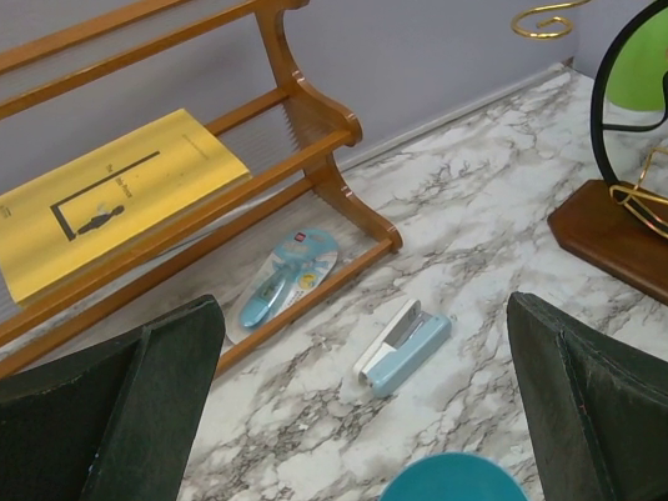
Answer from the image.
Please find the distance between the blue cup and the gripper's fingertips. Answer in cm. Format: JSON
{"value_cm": 17.8}
